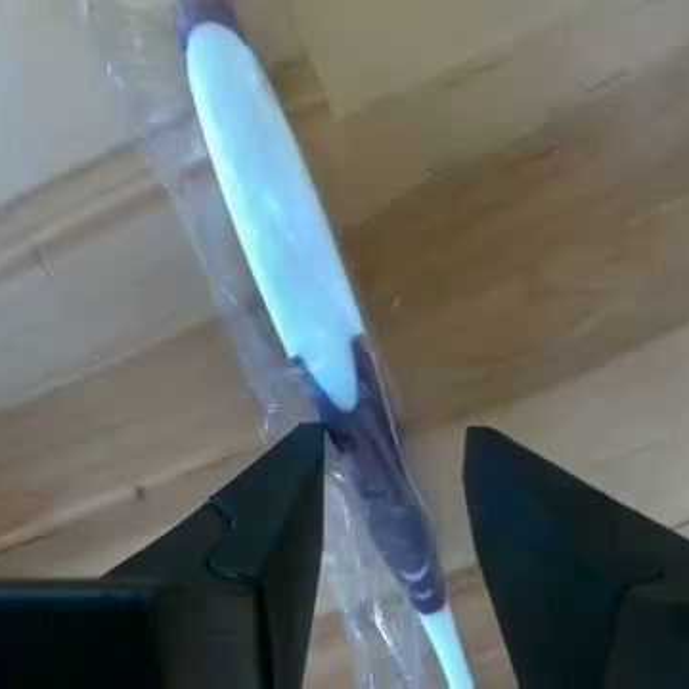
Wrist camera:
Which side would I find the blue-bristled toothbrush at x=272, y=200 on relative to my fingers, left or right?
Left.
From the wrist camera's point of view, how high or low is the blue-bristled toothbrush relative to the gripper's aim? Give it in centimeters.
4 centimeters up in the wrist view.
